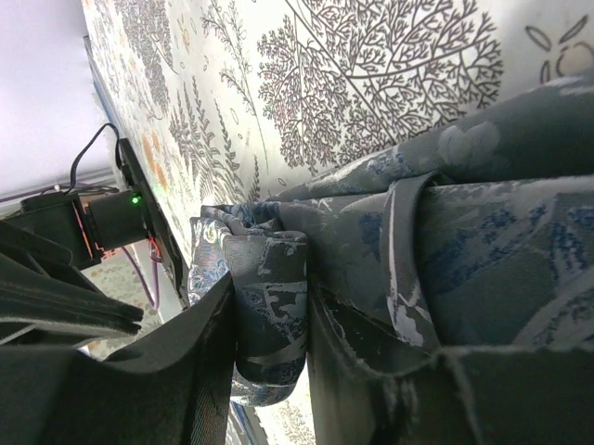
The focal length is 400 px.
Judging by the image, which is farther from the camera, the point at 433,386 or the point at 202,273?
the point at 202,273

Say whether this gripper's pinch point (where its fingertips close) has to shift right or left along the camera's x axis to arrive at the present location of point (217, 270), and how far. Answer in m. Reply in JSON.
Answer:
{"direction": "left", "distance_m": 0.020}

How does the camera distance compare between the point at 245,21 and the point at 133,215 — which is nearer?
the point at 245,21

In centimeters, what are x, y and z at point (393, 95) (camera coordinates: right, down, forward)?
(2.2, -2.9, 9.3)

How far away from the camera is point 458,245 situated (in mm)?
70

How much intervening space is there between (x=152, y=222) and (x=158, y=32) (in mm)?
249

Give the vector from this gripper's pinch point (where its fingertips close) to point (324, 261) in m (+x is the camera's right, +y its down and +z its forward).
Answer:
(0.017, -0.009, -0.033)

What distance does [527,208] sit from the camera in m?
0.060

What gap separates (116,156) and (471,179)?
1.669 feet

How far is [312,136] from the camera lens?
0.127m

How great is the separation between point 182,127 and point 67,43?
1.488 ft

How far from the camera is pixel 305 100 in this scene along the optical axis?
0.125 metres

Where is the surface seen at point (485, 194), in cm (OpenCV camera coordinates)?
(3.0, -0.5, 6.6)

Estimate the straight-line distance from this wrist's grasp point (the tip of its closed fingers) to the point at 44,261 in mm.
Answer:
126

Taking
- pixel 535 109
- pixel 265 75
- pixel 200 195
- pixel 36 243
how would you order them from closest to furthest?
1. pixel 535 109
2. pixel 265 75
3. pixel 36 243
4. pixel 200 195

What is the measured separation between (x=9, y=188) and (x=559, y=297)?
855mm

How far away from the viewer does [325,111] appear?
0.118 m

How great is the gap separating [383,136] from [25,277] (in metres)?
0.139

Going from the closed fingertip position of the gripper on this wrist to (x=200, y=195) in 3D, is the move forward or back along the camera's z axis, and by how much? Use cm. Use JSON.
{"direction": "forward", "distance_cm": 12.2}

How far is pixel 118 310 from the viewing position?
0.148 metres

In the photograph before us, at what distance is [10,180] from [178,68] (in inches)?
25.22

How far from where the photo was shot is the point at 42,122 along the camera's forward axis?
2.099 ft

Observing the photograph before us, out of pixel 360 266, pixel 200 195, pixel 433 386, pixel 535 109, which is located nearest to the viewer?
pixel 433 386

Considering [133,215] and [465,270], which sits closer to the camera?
[465,270]

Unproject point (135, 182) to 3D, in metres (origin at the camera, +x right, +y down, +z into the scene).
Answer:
(-0.193, -0.048, 0.468)

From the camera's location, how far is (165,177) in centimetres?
35.6

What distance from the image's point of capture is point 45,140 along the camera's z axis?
66.6cm
